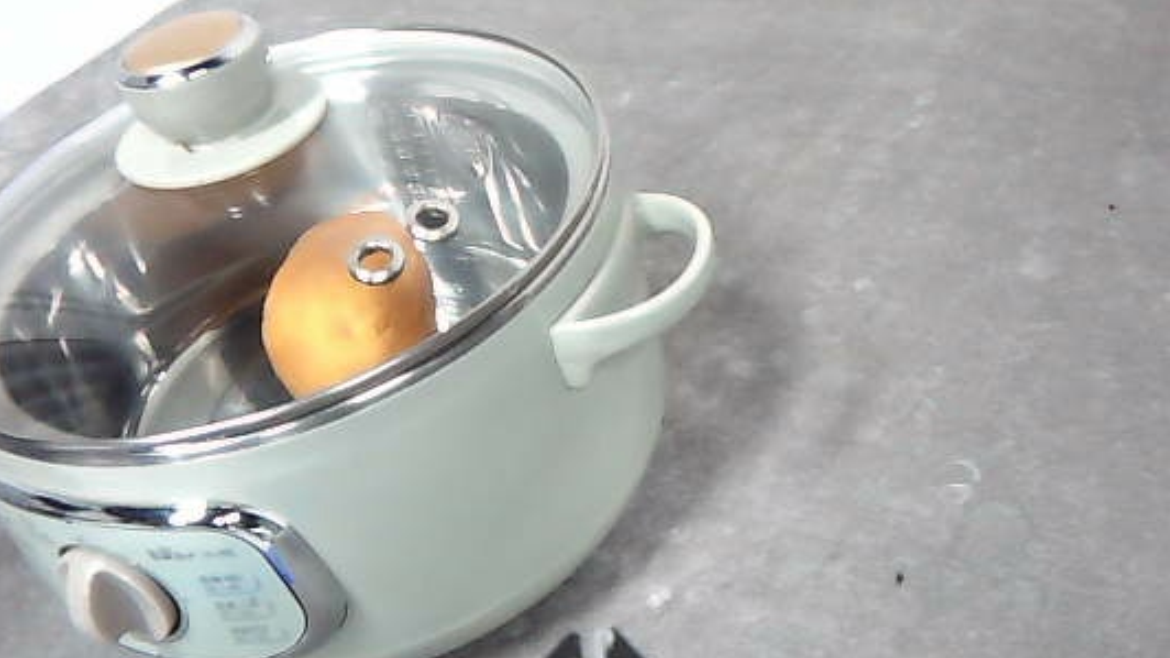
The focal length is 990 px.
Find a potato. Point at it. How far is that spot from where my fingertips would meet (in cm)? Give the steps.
Where the fingertips would meet: at (592, 657), depth ≈ 13.4 cm
Potato: at (346, 304), depth ≈ 35.2 cm
Forward = object depth - fingertip depth = 35.2 - 13.4 = 21.8 cm
Right of the fingertips ≈ -8.8 cm
Down from the fingertips ≈ -8.3 cm
Total distance = √(forward² + right² + down²) = √(21.8² + (-8.8)² + (-8.3)²) = 24.9 cm
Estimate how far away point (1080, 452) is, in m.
0.38
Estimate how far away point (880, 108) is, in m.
0.56
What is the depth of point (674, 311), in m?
0.29
